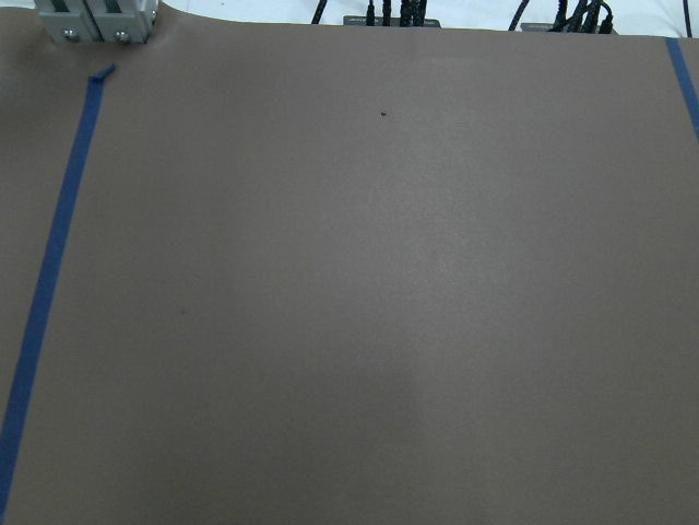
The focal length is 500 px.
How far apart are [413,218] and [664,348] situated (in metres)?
0.15

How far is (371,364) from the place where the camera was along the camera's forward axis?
10.27 inches

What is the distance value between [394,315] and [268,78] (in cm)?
18.3

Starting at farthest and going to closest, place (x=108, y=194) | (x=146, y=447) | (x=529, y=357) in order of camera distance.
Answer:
(x=108, y=194)
(x=529, y=357)
(x=146, y=447)

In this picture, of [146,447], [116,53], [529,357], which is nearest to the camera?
[146,447]

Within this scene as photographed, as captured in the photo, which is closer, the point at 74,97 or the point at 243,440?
the point at 243,440

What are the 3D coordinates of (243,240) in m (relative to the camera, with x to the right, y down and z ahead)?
(-0.061, -0.012, 0.287)

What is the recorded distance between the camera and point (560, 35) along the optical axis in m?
0.37

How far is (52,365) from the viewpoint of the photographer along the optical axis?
0.826ft

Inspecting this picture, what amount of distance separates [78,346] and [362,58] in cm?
25.2

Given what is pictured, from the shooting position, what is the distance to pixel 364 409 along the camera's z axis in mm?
251

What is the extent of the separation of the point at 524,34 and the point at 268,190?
22.5 centimetres

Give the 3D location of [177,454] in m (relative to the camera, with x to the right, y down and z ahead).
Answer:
(-0.082, 0.091, 0.237)

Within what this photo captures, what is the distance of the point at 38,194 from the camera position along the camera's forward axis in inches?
11.49

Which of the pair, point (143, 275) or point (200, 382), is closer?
point (200, 382)

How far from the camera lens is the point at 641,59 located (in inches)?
14.31

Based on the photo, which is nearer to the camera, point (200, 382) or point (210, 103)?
point (200, 382)

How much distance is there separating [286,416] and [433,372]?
77 mm

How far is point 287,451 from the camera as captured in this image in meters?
0.24

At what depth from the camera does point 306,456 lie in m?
0.24

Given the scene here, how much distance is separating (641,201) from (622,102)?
0.08 metres

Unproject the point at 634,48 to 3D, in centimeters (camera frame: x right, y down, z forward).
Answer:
(20.7, -15.5, 36.8)

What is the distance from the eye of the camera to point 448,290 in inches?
11.06
